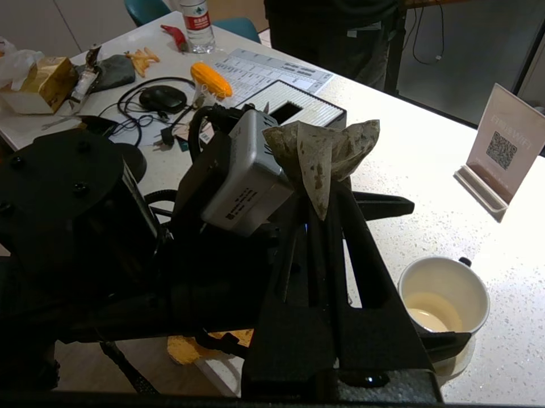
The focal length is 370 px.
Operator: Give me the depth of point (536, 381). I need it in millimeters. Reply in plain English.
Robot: Measured from the camera, point (536, 381) is 382 mm away.
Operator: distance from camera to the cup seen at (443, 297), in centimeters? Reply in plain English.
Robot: The distance between the lens and the cup seen at (443, 297) is 41.8 cm.
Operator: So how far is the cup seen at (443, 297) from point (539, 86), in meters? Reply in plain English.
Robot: Straight-line distance, the cup seen at (443, 297) to point (539, 86): 1.602 m.
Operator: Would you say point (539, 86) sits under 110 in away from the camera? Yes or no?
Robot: yes
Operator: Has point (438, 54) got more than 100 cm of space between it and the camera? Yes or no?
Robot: yes
